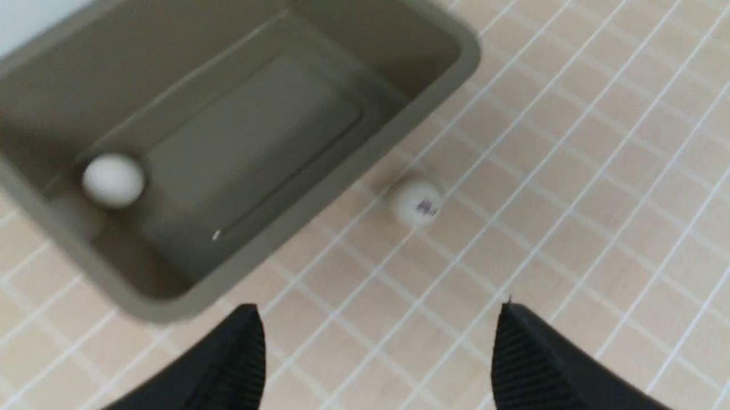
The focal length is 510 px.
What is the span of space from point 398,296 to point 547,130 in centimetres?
20.8

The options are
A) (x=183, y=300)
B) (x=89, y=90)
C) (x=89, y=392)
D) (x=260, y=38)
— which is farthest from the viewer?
(x=260, y=38)

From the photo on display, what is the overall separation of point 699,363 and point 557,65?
286 mm

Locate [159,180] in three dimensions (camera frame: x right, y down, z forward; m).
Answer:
(-0.165, -0.025, 0.411)

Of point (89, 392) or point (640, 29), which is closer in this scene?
point (89, 392)

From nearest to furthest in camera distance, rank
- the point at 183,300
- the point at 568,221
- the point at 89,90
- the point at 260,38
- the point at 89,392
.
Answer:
the point at 183,300
the point at 89,392
the point at 89,90
the point at 568,221
the point at 260,38

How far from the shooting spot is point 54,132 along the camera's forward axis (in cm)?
37.7

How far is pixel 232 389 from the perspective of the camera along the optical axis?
3.77 inches

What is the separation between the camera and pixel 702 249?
417 millimetres

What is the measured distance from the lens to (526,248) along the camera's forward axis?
16.11 inches

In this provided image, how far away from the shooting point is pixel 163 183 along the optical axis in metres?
0.410

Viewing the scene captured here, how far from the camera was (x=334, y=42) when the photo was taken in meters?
0.467

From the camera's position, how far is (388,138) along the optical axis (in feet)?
1.120

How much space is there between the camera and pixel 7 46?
1.097ft

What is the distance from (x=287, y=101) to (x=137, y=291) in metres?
0.222

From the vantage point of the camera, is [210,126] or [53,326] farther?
[210,126]

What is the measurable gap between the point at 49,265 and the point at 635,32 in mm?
569

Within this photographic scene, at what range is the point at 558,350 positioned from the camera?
9.2 centimetres

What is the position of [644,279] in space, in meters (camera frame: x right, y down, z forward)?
(0.216, 0.053, 0.403)

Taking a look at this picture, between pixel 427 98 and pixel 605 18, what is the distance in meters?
0.291

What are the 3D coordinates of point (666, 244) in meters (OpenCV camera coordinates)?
(0.242, 0.026, 0.418)

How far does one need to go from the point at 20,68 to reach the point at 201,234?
159 mm
